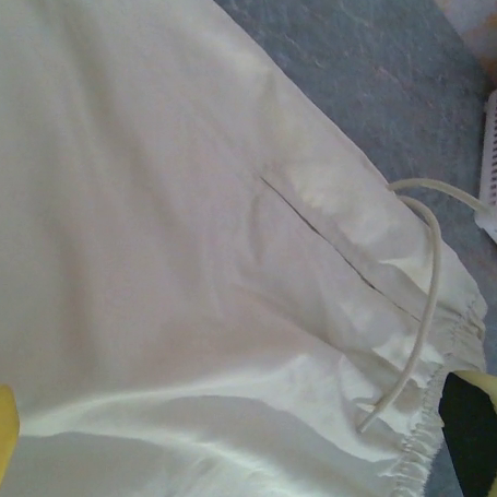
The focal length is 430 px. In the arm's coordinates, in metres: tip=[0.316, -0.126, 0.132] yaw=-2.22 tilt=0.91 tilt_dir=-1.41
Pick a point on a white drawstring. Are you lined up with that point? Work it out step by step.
White drawstring: pixel (426, 328)
Spot straight below the gripper: (48, 353)
Offset right in the image: about 0.217 m
Offset up in the image: about 0.003 m
Image right, in the arm's axes = (cos(yaw), sin(yaw)) = (cos(-2.22), sin(-2.22)) = (-0.605, -0.797)
Image up, in the arm's axes = (-sin(yaw), cos(yaw)) = (0.797, -0.605)
Move = offset right * image right + offset up * image up = 0.217 * (-0.605, -0.797) + 0.003 * (0.797, -0.605) = (-0.129, -0.175) m
Goal = tip + move = (0.316, -0.126) + (-0.129, -0.175) = (0.187, -0.301) m
Length of the move = sqrt((-0.129)^2 + (-0.175)^2) = 0.217 m
Lined up (within 0.02 m)? 0.217 >= 0.02, so no
